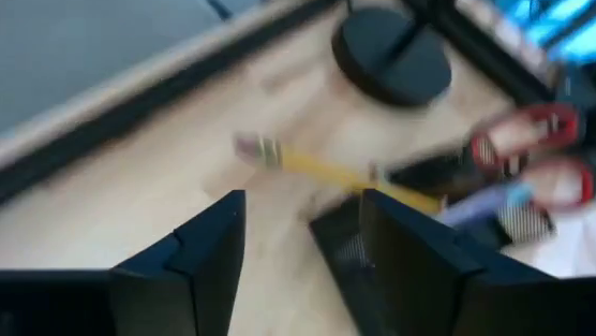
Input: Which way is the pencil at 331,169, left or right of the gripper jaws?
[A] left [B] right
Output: [B]
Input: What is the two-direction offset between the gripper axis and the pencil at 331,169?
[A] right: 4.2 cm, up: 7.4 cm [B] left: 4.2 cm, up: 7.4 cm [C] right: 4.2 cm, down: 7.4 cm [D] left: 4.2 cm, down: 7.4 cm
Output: [C]
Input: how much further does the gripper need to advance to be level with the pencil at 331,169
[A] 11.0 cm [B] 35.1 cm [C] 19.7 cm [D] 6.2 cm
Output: [C]
